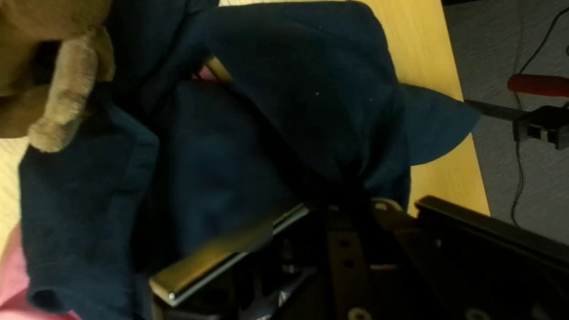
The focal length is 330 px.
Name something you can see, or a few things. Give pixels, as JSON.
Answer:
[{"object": "navy cloth", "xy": [306, 102]}]

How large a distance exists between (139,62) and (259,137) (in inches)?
3.34

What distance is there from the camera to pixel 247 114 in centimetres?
19.6

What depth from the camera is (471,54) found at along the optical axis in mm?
1125

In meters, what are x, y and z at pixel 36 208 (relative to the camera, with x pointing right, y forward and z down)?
(-0.124, 0.164, 0.024)

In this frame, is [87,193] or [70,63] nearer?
[70,63]

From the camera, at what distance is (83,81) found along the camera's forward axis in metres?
0.142

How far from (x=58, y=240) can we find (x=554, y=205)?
1.811 meters

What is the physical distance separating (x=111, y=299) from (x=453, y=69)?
0.304 meters

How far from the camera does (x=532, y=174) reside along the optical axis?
4.394ft

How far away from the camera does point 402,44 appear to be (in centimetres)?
26.8

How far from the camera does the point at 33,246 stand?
0.161 metres

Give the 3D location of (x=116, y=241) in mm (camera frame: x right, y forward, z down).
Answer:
(-83, 161, 40)

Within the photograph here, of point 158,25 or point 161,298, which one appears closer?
point 161,298

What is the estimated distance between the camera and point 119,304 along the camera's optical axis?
164 millimetres

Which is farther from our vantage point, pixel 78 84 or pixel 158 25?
pixel 158 25

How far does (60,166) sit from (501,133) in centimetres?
143.4

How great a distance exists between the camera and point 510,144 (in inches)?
49.97
